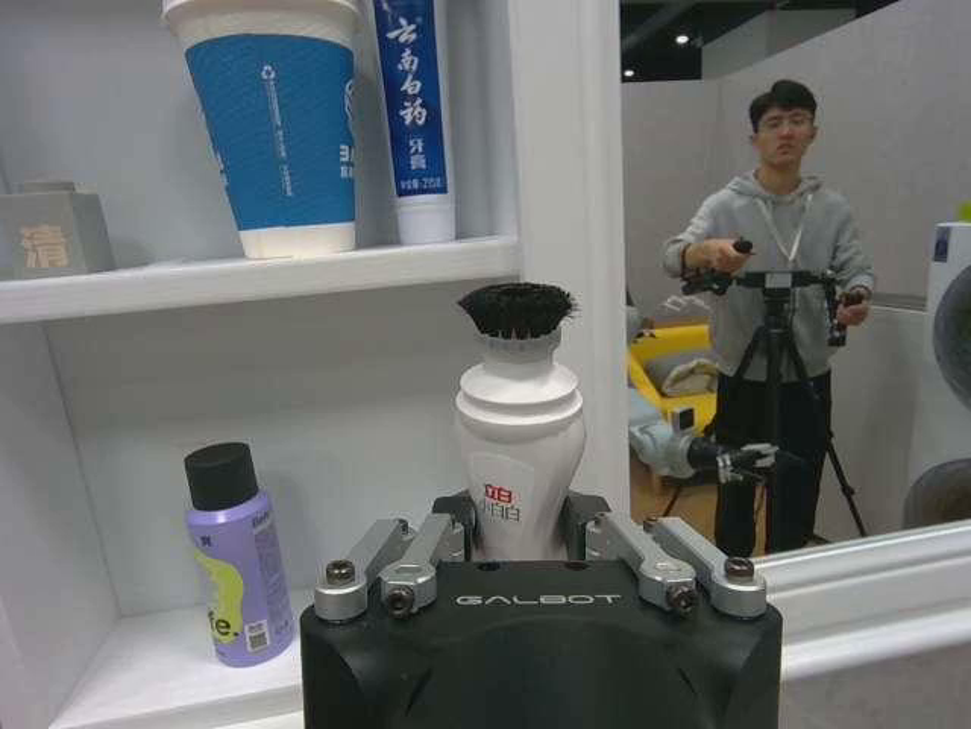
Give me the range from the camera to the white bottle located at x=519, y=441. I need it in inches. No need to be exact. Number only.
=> 7
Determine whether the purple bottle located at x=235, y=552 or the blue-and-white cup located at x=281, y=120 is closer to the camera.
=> blue-and-white cup
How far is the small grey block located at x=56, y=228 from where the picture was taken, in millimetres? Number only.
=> 289
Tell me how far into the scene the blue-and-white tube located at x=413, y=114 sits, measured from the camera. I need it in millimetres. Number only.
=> 293
